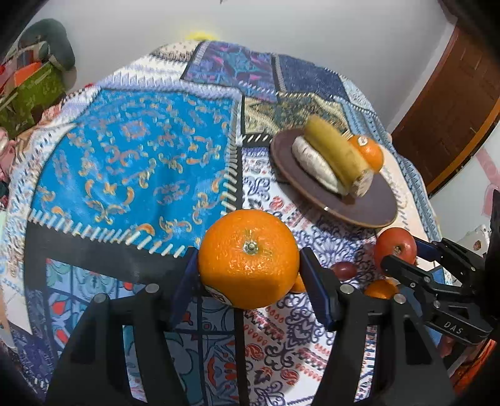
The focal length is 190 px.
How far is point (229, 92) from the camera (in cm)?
29.2
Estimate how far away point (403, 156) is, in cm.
153.1
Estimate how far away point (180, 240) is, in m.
0.151
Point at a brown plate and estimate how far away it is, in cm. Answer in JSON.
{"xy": [374, 210], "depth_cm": 20.5}
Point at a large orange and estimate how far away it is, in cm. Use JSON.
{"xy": [249, 253], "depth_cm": 9.7}
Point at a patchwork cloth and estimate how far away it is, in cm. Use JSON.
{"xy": [150, 154], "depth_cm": 16.9}
